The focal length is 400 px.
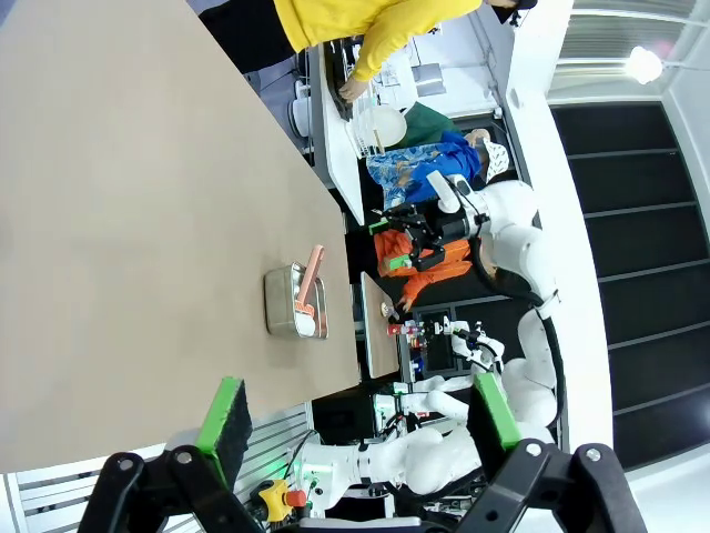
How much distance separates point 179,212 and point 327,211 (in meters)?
0.76

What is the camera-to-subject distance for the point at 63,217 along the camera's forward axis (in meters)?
0.27

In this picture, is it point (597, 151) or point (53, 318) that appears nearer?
point (53, 318)

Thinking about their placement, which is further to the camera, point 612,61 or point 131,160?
point 612,61

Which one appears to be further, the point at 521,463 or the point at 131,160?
the point at 131,160

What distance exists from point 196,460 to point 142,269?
0.32 m

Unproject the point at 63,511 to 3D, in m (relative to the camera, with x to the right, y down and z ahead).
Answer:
(-0.300, 0.246, 0.283)

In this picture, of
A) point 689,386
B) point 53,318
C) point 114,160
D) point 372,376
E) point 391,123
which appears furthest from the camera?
point 689,386

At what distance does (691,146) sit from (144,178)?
6.10 metres

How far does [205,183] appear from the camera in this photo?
1.673 feet

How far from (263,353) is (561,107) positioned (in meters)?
5.74

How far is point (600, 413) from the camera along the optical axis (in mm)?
3939

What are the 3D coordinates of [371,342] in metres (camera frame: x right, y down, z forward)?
(0.086, 0.359, 2.050)

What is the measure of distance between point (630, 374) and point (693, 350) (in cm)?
101.0

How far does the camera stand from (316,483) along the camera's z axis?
973 millimetres

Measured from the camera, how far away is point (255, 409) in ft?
1.81

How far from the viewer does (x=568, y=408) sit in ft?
13.34

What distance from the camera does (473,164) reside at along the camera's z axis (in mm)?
2218

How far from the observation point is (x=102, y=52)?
0.31m

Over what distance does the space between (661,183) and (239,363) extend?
19.058ft

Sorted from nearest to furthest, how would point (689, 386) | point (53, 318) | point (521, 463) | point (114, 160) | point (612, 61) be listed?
1. point (521, 463)
2. point (53, 318)
3. point (114, 160)
4. point (689, 386)
5. point (612, 61)

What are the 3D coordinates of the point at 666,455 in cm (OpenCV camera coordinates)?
(390.1, 229.0, 356.9)

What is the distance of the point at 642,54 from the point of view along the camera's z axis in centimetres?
240.4
